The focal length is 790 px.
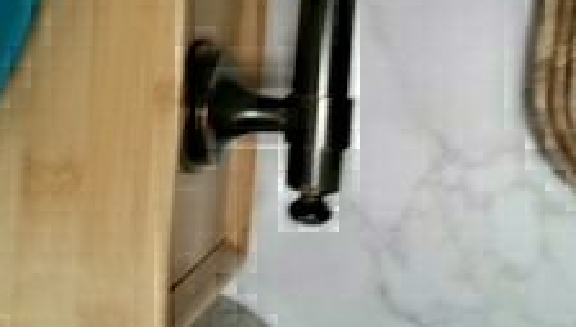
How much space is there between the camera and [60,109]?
0.259 m

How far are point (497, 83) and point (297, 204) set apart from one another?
0.121 m

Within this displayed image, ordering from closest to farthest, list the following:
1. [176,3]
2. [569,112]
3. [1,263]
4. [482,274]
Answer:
[176,3], [1,263], [569,112], [482,274]

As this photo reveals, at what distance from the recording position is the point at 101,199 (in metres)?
0.262

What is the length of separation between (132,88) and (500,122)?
0.181 m

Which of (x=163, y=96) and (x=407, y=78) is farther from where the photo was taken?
(x=407, y=78)

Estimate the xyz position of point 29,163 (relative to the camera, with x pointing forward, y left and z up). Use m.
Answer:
(0.264, 0.085, 0.000)

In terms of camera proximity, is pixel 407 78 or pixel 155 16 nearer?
pixel 155 16

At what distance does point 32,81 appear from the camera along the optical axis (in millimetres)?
259

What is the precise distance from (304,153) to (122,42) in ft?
0.254

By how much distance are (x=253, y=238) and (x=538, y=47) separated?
6.31 inches

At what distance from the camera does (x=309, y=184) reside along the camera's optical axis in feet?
0.951

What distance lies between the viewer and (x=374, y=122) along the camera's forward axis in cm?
37.1

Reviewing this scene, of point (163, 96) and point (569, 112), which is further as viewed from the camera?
point (569, 112)

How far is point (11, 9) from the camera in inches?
9.35

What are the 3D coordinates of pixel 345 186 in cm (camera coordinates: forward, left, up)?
(37.9, -2.8, -1.1)

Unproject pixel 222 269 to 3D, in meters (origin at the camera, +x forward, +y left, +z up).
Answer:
(0.345, 0.028, -0.045)

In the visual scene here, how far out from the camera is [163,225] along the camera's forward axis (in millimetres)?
259

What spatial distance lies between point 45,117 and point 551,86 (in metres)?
0.209

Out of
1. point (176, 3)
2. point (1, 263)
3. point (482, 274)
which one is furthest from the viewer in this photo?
point (482, 274)

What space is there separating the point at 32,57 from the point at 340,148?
0.363 ft

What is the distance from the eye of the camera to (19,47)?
0.238 m

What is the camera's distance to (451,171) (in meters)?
0.368
